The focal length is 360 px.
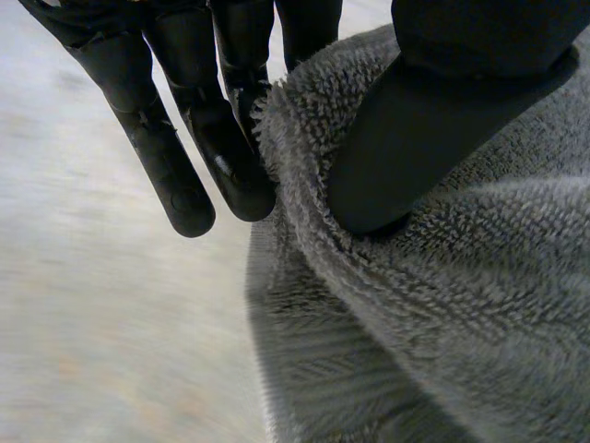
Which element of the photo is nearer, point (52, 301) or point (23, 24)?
point (52, 301)

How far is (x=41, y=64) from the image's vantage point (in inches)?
28.66

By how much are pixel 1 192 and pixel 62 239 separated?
0.14 metres

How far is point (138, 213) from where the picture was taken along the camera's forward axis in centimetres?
64.7

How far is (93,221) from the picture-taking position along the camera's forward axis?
63.3 centimetres

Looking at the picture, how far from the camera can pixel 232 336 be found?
1.939 feet

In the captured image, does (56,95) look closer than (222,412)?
No

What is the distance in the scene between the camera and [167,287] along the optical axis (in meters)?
0.61

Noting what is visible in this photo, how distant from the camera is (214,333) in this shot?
23.22 inches

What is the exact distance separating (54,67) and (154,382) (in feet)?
2.13

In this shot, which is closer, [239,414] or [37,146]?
[239,414]

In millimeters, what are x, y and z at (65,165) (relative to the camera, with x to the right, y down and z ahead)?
(-424, -109, 662)

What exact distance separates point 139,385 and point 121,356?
5.3cm

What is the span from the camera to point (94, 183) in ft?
2.16

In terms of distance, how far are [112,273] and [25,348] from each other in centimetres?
16.3

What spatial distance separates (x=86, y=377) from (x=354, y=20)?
0.86 m

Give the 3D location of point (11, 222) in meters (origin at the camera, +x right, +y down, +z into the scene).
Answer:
(-0.488, -0.003, 0.615)

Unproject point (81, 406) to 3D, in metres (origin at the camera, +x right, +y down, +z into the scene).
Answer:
(-0.319, 0.271, 0.534)

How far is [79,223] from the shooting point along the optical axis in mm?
629

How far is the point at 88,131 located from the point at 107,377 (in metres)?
0.45

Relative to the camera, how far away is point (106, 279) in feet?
1.97
